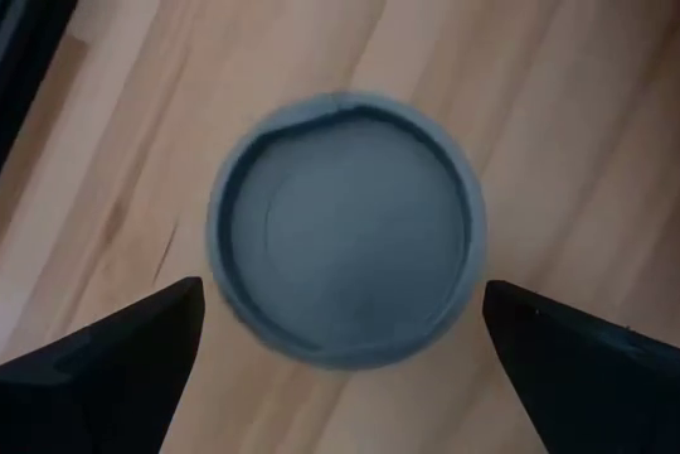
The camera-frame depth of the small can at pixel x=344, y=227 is 98 mm.
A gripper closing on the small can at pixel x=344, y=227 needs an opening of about 64 mm.
